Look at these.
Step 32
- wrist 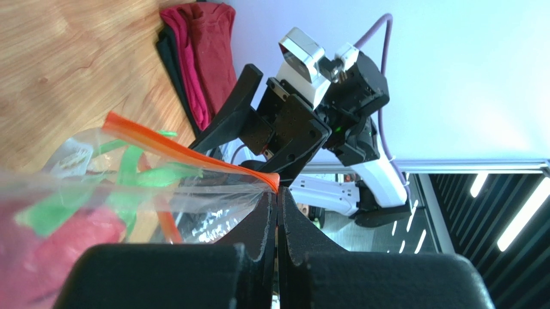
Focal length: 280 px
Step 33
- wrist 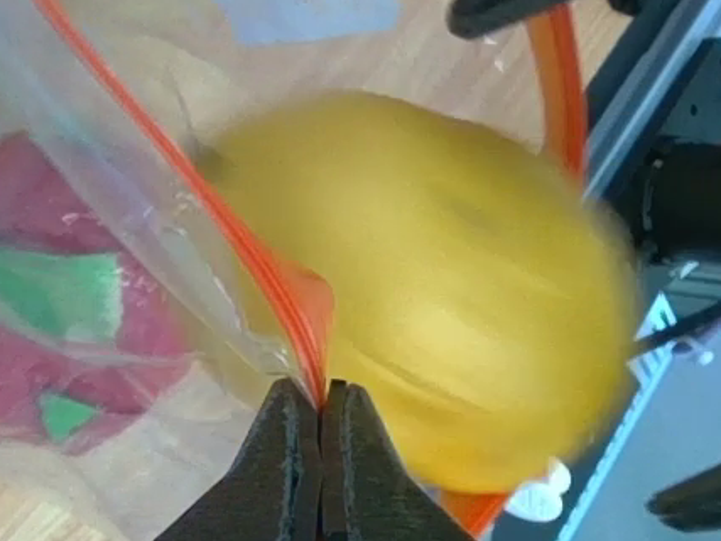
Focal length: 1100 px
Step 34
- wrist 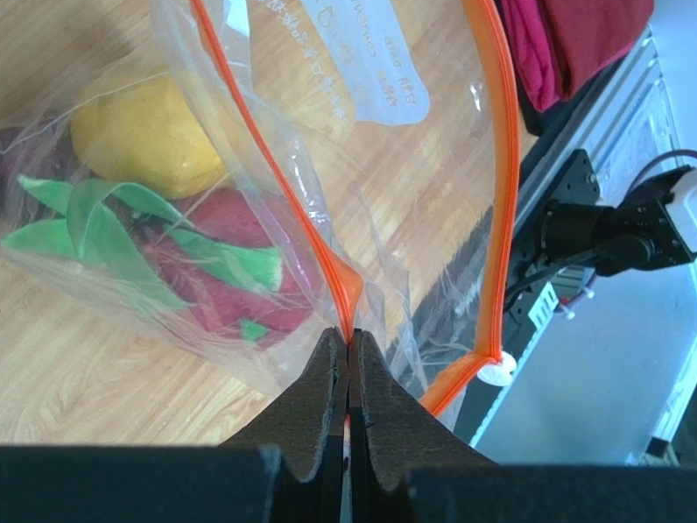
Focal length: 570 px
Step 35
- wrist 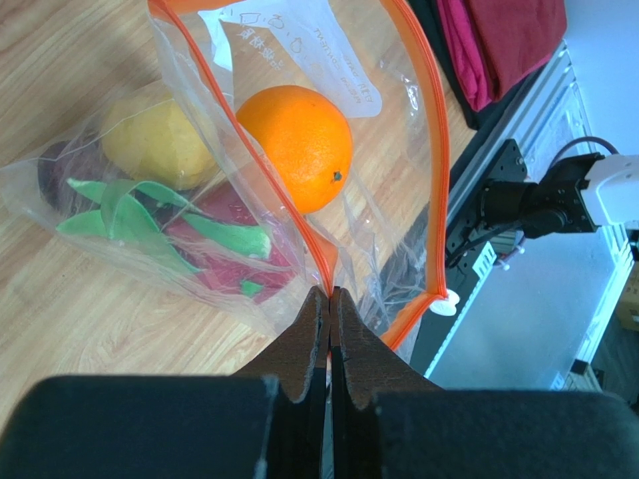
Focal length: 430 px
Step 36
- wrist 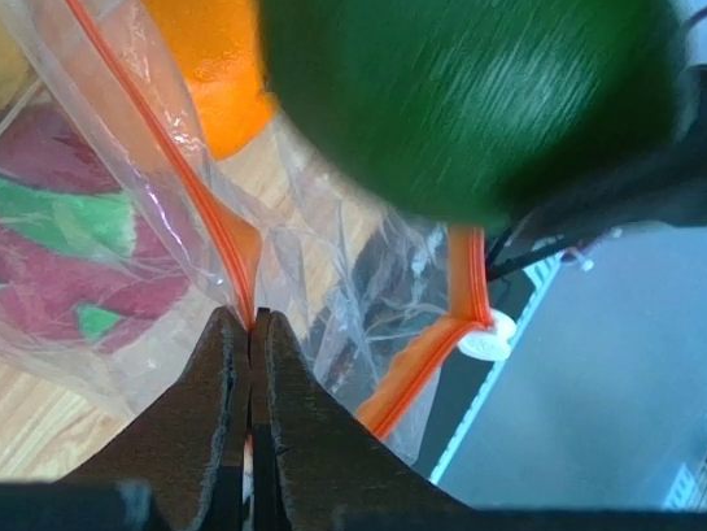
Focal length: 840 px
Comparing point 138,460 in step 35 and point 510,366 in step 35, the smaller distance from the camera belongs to point 138,460 in step 35.
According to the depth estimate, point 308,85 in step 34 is 0.4 meters from the camera.
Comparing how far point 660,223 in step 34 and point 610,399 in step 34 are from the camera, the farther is point 610,399 in step 34.
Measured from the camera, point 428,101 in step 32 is 0.7 meters away.
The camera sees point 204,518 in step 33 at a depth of 0.1 meters.
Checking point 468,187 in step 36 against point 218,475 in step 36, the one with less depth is point 218,475 in step 36.
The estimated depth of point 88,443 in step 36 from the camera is 0.4 meters.
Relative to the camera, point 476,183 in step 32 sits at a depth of 3.1 meters.
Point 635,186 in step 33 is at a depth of 0.6 meters.
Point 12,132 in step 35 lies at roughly 0.3 meters from the camera.
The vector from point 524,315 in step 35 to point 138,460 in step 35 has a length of 0.7 meters.
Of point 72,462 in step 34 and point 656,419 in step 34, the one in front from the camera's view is point 72,462 in step 34.
